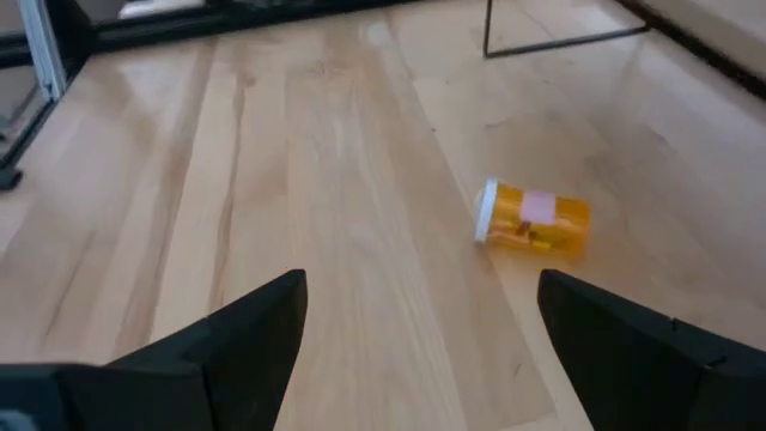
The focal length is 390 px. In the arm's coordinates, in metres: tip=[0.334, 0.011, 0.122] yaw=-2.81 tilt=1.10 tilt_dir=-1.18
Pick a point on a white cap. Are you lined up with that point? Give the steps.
White cap: at (485, 199)
Going straight down, the gripper lands at: (433, 416)
Error right in the picture ~ 0.045 m
Error up in the picture ~ 0.121 m
Picture right, in the arm's axes = (cos(yaw), sin(yaw)) = (cos(-2.81), sin(-2.81)) = (-0.946, -0.326)
Picture up, in the arm's axes = (-sin(yaw), cos(yaw)) = (0.326, -0.946)
Move = error right * picture right + error up * picture up = 0.045 * (-0.946, -0.326) + 0.121 * (0.326, -0.946) = (-0.003, -0.129) m
Target = tip + move = (0.334, 0.011) + (-0.003, -0.129) = (0.331, -0.118) m
Length of the move = sqrt((-0.003)**2 + (-0.129)**2) = 0.129 m
Lined up (within 0.02 m)? 0.129 >= 0.02, so no
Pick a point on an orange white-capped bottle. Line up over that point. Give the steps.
Orange white-capped bottle: at (535, 220)
Going straight down, the gripper lands at: (433, 416)
Error right in the picture ~ 0.075 m
Error up in the picture ~ 0.105 m
Picture right, in the arm's axes = (cos(yaw), sin(yaw)) = (cos(-2.81), sin(-2.81)) = (-0.946, -0.326)
Picture up, in the arm's axes = (-sin(yaw), cos(yaw)) = (0.326, -0.946)
Move = error right * picture right + error up * picture up = 0.075 * (-0.946, -0.326) + 0.105 * (0.326, -0.946) = (-0.037, -0.124) m
Target = tip + move = (0.334, 0.011) + (-0.037, -0.124) = (0.297, -0.113) m
Length of the move = sqrt((-0.037)**2 + (-0.124)**2) = 0.129 m
Already lined up (within 0.02 m)? 0.129 >= 0.02, so no
